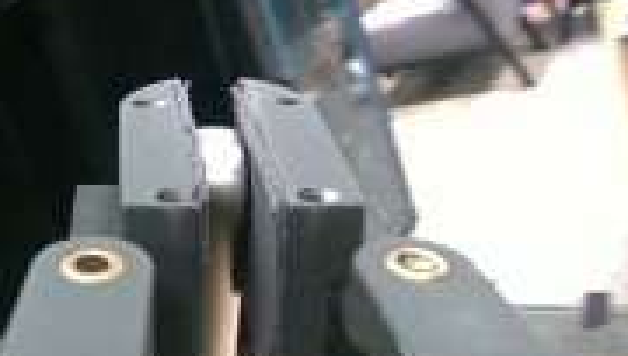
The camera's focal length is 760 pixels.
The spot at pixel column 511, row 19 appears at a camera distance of 3.4 m.
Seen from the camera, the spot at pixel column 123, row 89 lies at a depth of 1.6 m.
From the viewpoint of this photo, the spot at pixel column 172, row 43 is 1.5 m away.
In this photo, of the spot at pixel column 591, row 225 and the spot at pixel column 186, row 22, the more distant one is the spot at pixel column 591, row 225.
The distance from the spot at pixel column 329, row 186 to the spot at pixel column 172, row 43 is 1.5 m.
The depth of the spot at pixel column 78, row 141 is 1.6 m.
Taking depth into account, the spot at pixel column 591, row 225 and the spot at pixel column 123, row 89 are 1.3 m apart.
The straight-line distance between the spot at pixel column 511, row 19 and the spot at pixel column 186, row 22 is 2.2 m.
